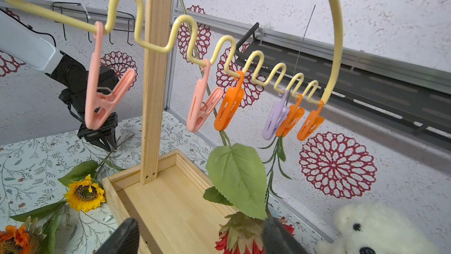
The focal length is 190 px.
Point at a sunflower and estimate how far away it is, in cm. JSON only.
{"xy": [85, 196], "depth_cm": 44.5}
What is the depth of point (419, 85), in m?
0.340
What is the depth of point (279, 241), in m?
0.079
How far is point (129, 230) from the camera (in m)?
0.084
